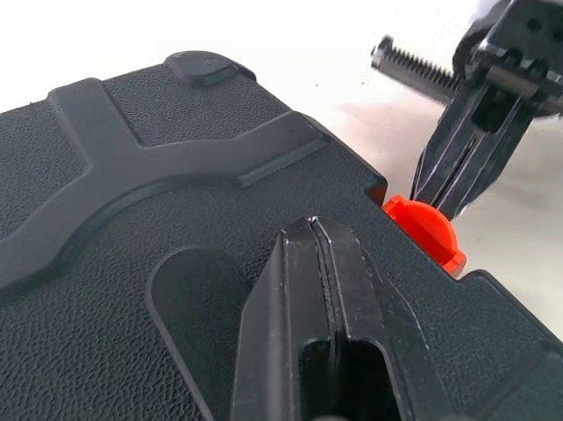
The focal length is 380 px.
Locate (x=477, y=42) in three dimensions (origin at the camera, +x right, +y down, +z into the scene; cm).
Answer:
(7.5, -6.5, 14.7)

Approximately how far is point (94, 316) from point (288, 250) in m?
0.053

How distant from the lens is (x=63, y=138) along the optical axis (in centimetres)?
13.1

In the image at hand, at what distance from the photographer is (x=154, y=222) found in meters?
0.109

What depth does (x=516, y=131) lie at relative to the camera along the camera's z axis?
14.0 cm

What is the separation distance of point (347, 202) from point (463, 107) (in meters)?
0.064

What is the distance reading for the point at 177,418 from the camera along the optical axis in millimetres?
77

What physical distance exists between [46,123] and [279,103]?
8.6 centimetres

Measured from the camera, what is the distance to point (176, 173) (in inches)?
4.67

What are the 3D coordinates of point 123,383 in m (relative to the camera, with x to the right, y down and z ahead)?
(-0.034, 0.037, 0.081)

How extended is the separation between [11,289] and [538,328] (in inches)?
5.37

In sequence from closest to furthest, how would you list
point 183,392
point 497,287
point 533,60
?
point 183,392 < point 497,287 < point 533,60

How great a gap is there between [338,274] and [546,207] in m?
0.174

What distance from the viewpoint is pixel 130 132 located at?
13.2cm

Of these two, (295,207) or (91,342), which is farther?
(295,207)

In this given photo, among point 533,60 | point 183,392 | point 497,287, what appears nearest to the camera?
point 183,392

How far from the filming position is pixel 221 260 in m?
0.103

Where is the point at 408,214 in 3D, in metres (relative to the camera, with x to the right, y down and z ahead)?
(0.042, 0.001, 0.126)

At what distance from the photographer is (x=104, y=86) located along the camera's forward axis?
15.4 cm

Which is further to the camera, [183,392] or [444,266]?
[444,266]

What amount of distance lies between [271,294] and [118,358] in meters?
0.043

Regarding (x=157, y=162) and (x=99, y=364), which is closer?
(x=99, y=364)

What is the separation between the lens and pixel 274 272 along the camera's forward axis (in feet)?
0.230
